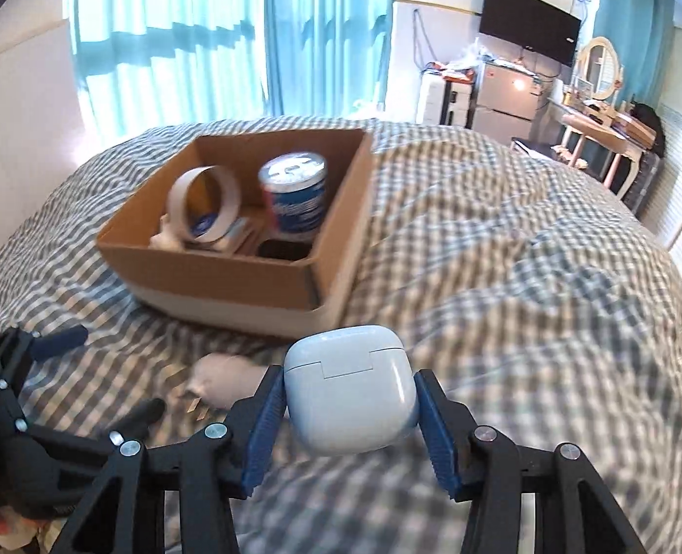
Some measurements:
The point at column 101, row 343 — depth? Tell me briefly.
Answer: I'd say 0.220 metres.
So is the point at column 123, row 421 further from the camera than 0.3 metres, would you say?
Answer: no
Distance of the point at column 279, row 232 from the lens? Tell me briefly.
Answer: That's 0.302 metres.
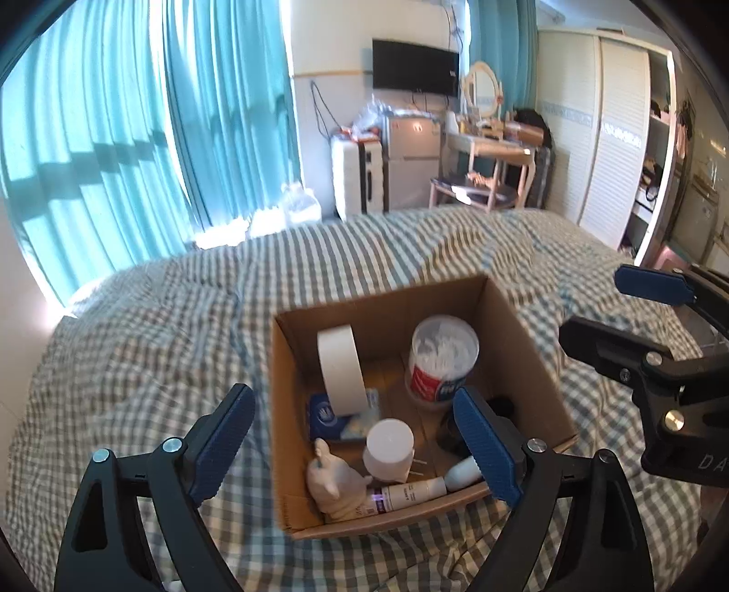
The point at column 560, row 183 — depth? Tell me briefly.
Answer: I'd say 1.881 metres.
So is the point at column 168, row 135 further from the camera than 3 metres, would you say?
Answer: no
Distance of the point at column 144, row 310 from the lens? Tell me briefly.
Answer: That's 0.363 metres.
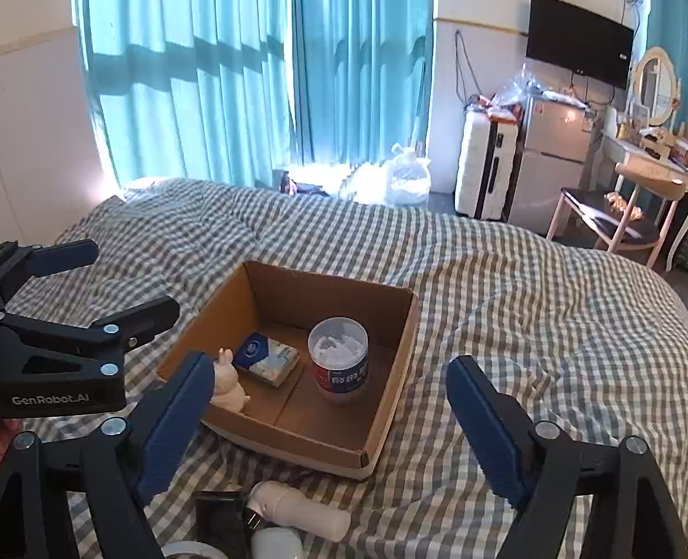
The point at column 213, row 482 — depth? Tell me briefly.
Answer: I'd say 0.304 metres.
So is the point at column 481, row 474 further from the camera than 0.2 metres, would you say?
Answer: yes
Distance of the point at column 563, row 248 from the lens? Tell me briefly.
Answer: That's 0.605 metres.
